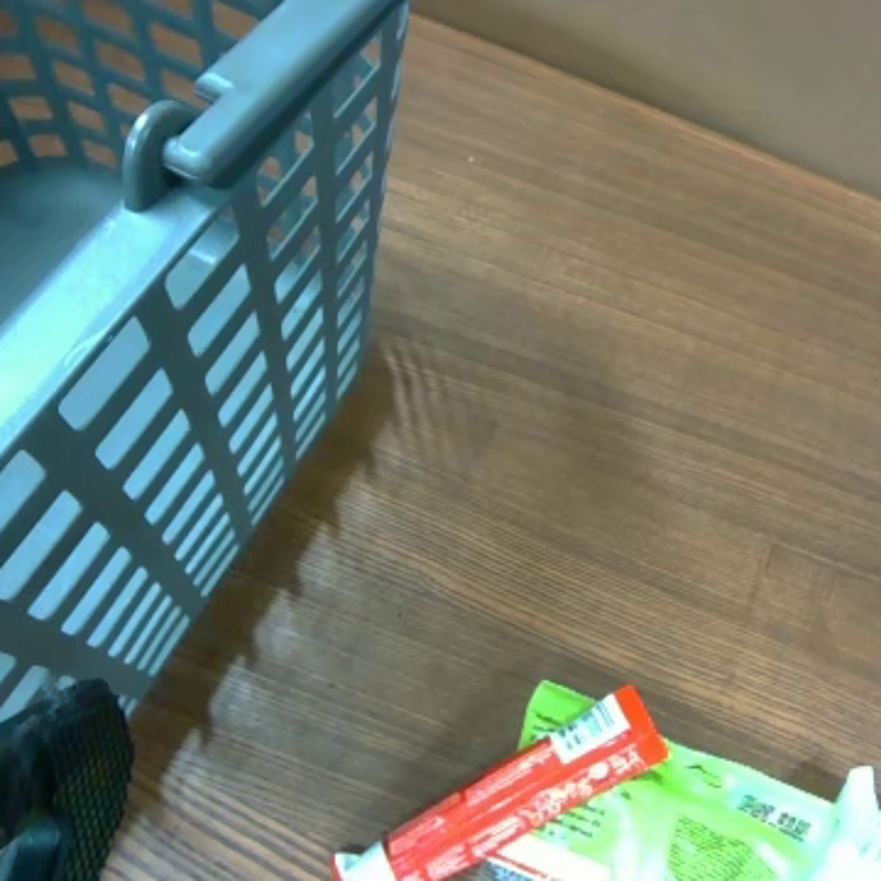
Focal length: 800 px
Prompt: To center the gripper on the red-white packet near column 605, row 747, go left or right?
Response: right

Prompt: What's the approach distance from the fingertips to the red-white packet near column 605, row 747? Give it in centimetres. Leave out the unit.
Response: 17.5

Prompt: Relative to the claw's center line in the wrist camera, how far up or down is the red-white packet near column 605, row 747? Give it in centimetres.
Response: down: 19.3

